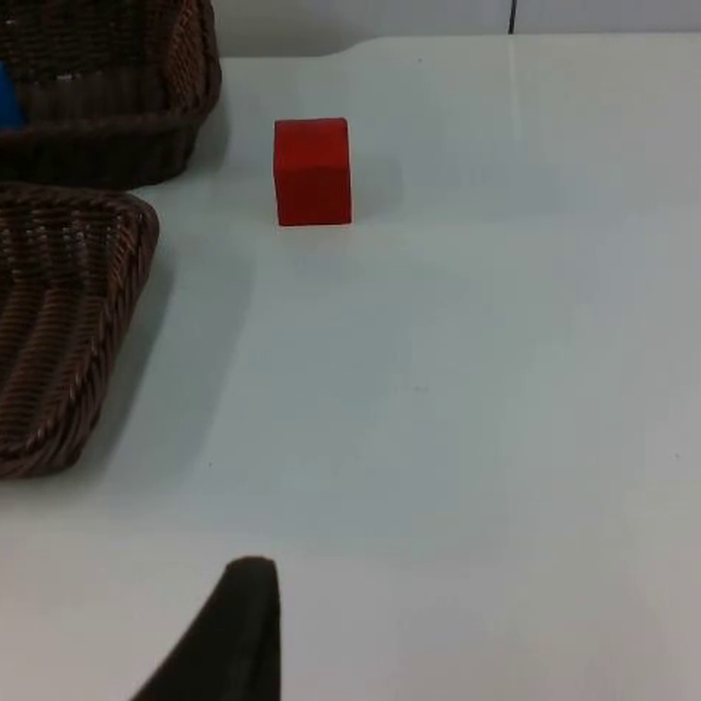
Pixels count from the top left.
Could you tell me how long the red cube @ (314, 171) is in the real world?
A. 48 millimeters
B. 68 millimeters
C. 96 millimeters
B

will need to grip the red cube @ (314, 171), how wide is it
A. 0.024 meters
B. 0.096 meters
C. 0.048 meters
C

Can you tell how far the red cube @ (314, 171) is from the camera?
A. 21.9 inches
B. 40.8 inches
A

